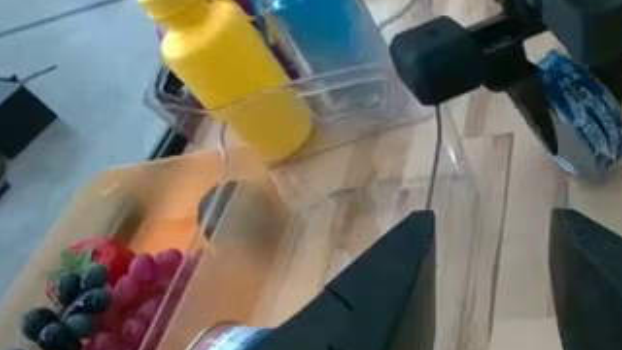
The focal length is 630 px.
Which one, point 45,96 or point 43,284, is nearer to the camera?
point 43,284

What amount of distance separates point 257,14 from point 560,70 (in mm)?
299

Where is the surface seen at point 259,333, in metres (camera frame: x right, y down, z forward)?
(-0.026, 0.086, 0.366)

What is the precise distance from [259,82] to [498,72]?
10.00 inches

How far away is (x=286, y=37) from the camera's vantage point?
510 millimetres

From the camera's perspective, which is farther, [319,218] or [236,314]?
[319,218]

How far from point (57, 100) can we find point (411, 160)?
3.318m

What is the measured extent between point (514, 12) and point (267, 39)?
0.980 feet

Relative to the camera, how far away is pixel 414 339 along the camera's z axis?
77 millimetres

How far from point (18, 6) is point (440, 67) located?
204.61 inches

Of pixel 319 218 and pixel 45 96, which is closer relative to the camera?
pixel 319 218

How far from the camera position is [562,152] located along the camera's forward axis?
1.223ft

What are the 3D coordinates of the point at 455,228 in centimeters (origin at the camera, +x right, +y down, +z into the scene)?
(10.1, 3.7, 43.2)

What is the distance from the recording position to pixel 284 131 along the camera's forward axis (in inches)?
21.91

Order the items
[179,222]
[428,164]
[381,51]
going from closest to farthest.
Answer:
[428,164], [381,51], [179,222]

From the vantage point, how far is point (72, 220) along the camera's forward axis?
1.916ft

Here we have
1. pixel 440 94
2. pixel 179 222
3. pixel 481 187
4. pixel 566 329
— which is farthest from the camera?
pixel 179 222

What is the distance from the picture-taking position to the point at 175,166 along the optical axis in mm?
556

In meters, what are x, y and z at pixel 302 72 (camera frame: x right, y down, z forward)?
(-0.006, -0.091, 0.565)

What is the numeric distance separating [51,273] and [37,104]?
3011 millimetres

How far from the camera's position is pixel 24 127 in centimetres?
329.1

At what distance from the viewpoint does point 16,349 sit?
1.749 feet

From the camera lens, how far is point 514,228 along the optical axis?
1.330 ft
